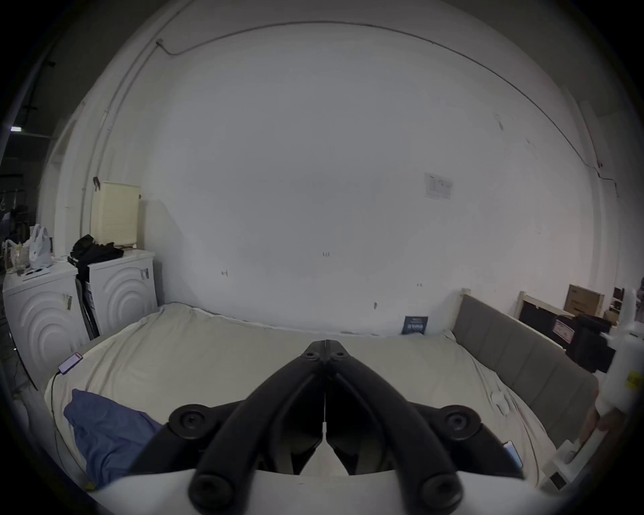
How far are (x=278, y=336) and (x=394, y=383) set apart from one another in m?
0.63

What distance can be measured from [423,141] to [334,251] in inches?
36.54

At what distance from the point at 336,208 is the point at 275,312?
73.0 centimetres

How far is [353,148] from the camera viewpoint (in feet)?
3.27

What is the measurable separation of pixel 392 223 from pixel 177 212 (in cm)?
144.4

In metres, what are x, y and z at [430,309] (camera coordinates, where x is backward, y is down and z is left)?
(-1.119, 0.346, -0.725)

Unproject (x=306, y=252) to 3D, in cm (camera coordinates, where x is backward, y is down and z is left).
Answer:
(-109.1, -3.2, 9.0)

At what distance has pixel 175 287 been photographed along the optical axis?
115.9 cm

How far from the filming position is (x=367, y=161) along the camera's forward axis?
100.7cm

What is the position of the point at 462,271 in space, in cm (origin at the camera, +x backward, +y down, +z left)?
(-107.8, 8.9, -95.0)

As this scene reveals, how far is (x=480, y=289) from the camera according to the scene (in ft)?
3.58

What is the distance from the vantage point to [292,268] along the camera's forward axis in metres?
1.10

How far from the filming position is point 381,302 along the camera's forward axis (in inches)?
44.13

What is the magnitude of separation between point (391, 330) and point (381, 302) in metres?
0.22

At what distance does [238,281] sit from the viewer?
1.13 m

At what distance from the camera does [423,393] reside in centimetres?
56.2

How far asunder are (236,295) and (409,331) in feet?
3.83

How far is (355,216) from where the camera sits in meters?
1.06
